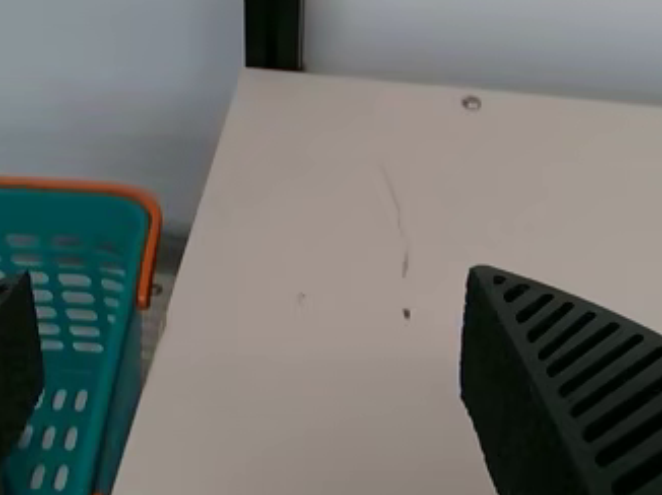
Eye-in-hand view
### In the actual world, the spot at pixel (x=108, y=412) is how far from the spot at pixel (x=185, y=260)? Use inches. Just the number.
3.8

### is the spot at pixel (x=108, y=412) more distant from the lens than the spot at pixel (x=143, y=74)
No

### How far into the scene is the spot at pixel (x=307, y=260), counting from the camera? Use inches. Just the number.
18.0

